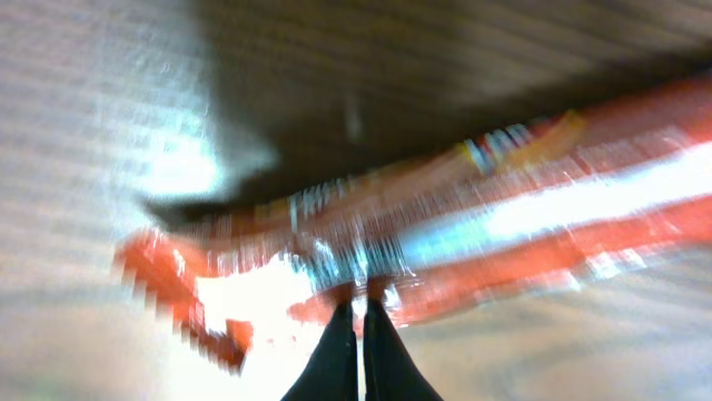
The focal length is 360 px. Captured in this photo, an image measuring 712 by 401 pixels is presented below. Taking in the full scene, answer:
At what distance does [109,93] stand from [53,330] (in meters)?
0.09

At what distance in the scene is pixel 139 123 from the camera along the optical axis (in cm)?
8.3

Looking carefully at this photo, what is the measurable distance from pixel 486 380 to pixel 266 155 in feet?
0.47

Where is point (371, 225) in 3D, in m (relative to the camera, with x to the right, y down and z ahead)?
(0.005, 0.007, 0.091)

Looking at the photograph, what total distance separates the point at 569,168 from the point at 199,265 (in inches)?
3.78

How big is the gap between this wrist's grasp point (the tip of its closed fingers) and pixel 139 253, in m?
0.06

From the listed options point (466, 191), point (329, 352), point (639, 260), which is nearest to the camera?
point (329, 352)

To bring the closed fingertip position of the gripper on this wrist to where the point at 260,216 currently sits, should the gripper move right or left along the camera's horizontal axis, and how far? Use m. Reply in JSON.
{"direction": "left", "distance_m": 0.024}

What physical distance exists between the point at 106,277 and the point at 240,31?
0.08 meters

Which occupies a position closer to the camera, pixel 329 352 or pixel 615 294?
pixel 329 352

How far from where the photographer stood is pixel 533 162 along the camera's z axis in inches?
3.39

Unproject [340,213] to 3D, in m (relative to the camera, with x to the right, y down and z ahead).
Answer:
(-0.003, 0.004, 0.092)

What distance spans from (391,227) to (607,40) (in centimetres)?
6.7

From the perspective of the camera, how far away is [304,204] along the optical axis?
95 mm

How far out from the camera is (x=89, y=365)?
0.420 feet

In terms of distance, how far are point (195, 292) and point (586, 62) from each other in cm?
11.8

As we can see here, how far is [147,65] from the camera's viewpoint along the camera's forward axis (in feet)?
0.25

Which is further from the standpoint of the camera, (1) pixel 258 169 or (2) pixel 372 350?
(1) pixel 258 169

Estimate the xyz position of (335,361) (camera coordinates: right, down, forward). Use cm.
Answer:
(-0.3, 2.9, 6.4)

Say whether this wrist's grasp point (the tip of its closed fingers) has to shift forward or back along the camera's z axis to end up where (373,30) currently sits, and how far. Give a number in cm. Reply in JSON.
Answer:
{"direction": "back", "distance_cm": 1.7}

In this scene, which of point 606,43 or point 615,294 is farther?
point 615,294

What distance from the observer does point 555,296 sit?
0.13 m

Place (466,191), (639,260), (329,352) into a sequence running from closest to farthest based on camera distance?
(329,352)
(466,191)
(639,260)

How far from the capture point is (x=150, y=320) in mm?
119

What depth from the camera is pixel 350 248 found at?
0.300 feet

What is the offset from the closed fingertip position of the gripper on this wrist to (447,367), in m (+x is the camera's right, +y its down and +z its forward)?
(0.040, 0.036, 0.057)

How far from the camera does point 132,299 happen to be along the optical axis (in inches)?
4.44
